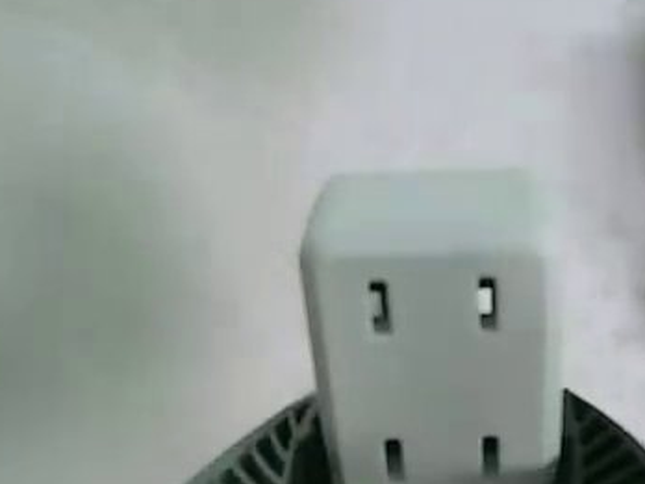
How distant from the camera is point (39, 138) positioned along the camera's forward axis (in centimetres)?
19.8

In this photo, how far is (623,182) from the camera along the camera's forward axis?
18.5 cm

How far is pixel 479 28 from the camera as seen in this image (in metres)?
0.179

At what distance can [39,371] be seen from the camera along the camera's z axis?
220 millimetres

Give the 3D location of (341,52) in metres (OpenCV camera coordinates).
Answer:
(0.004, -0.041, 0.184)

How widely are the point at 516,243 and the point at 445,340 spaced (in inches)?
0.59

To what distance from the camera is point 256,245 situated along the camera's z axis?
201mm

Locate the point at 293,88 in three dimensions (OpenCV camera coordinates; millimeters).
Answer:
(-6, -34, 187)

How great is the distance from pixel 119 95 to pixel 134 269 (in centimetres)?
4.2

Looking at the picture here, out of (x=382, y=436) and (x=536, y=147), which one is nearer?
(x=382, y=436)

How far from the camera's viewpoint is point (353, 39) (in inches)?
7.18

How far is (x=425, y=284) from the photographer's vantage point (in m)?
0.094

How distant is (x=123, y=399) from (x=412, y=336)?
14.0 centimetres

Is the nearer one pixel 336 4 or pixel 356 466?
pixel 356 466

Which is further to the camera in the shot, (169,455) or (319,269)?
(169,455)

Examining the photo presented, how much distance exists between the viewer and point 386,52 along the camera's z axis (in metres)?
0.183

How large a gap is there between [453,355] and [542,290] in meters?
0.014

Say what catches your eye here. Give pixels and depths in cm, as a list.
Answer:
- held socket [429, 325]: 9.7 cm
